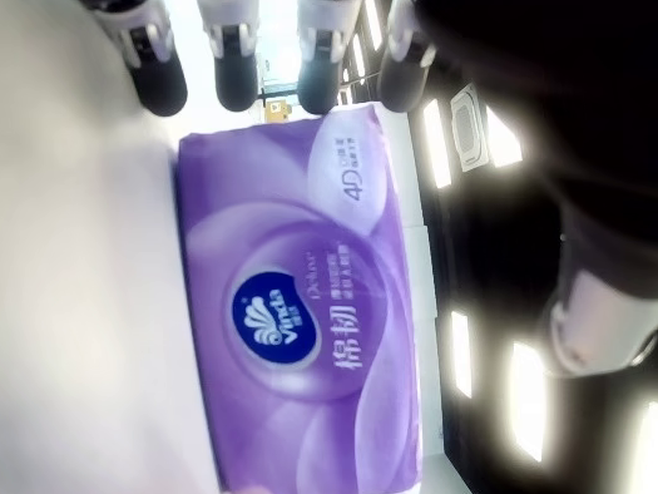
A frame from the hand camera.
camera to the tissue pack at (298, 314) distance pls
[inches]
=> ~5.9 inches
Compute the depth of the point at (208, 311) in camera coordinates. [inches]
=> ~5.8 inches
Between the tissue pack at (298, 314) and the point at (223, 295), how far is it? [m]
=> ~0.022 meters
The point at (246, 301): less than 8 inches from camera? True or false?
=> true
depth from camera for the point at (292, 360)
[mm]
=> ~149 millimeters
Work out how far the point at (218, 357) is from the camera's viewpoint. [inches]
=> ~5.8 inches
